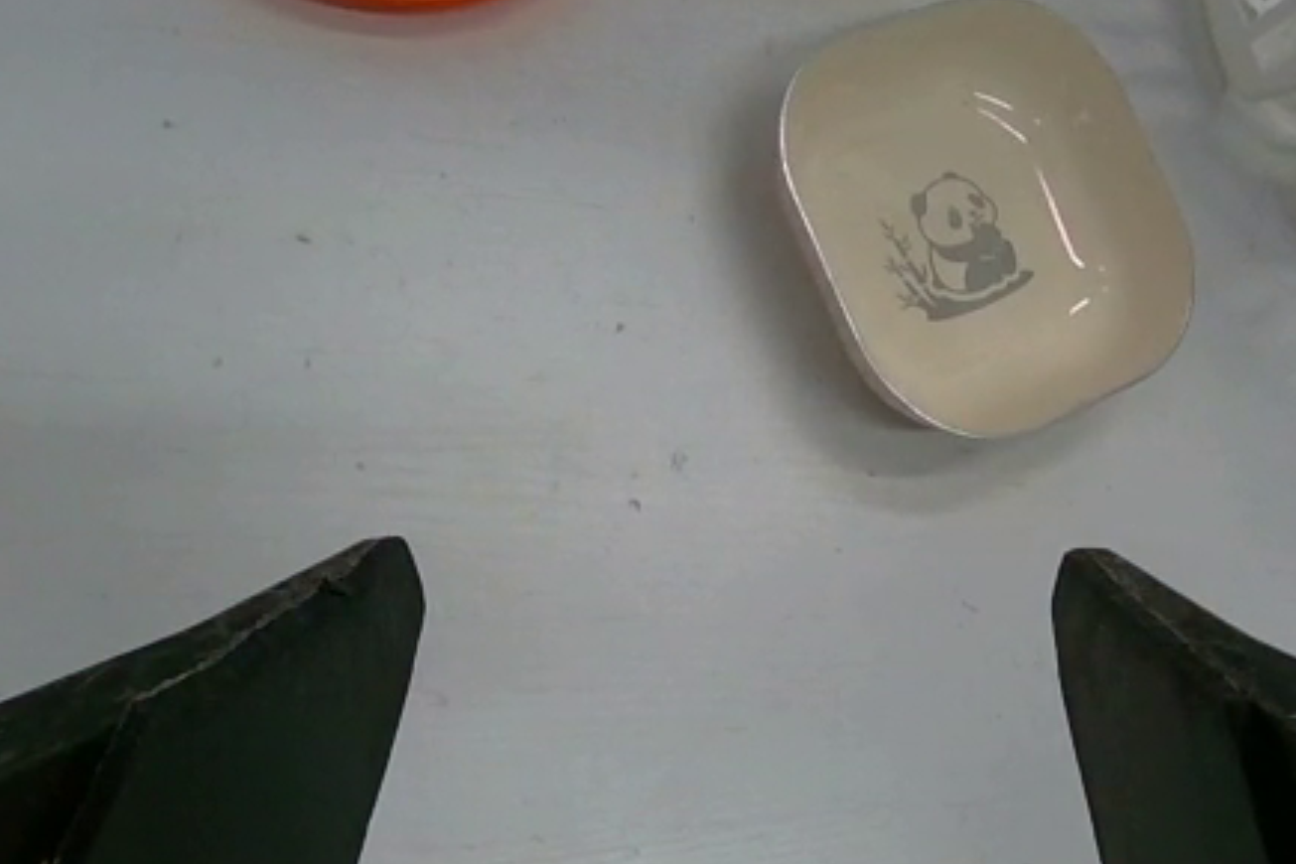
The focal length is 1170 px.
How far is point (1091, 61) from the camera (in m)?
0.416
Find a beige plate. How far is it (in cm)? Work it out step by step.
Position in the image: (990, 221)
Opposite edges: (896, 17), (1073, 409)
Size in pixels = sqrt((1073 - 896)**2 + (409 - 17)**2) = 430 px
Actual size ~ 14.9 cm
Distance = focal length * actual size / size in pixels = 1170 * 14.9 / 430 = 40.5 cm
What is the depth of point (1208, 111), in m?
0.479
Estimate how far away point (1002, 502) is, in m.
0.406
